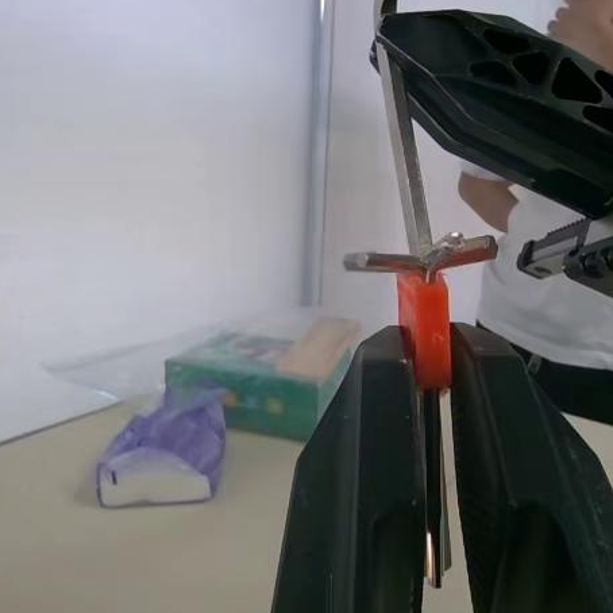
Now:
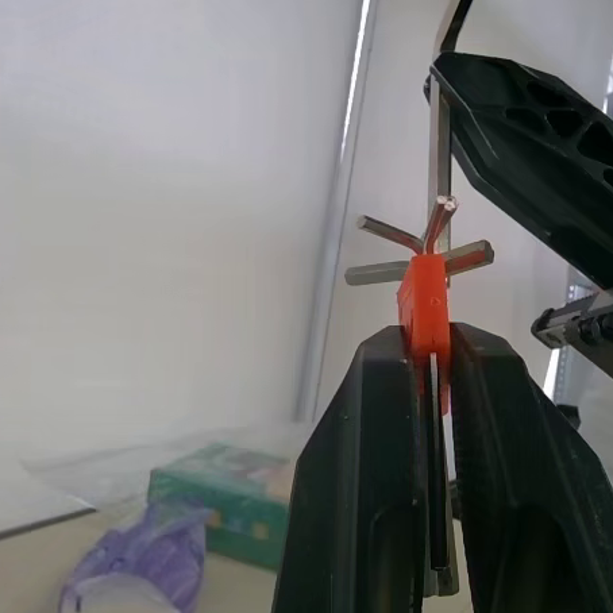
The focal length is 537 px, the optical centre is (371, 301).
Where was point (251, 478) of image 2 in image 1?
[261, 360]
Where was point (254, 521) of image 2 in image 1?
[268, 397]
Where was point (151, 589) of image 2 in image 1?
[178, 460]
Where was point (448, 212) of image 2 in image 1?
moved
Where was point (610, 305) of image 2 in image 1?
moved
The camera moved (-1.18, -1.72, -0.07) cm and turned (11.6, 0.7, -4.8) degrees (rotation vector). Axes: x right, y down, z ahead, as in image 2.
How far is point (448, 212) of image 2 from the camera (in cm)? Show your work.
Match in image 1: it moved, so can't triangulate
Estimated depth ≈ 9.9 cm
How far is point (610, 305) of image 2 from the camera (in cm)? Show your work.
Match in image 1: it moved, so can't triangulate
Estimated depth ≈ 11.9 cm
